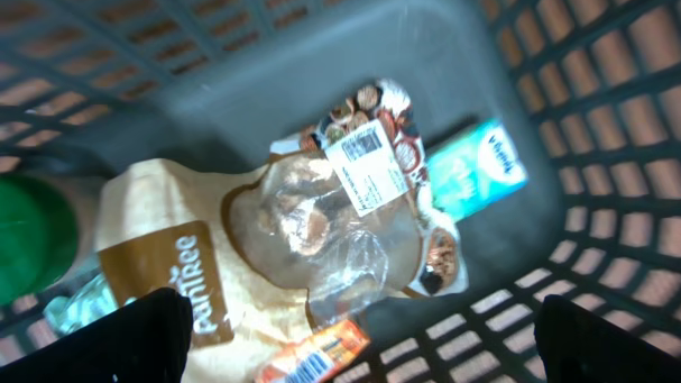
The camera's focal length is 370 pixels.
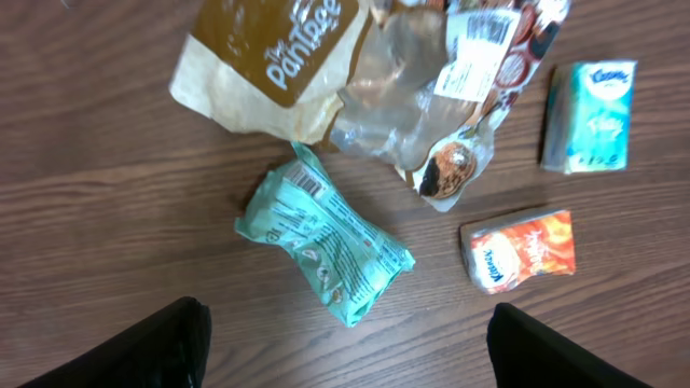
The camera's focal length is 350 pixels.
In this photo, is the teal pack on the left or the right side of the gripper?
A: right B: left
A
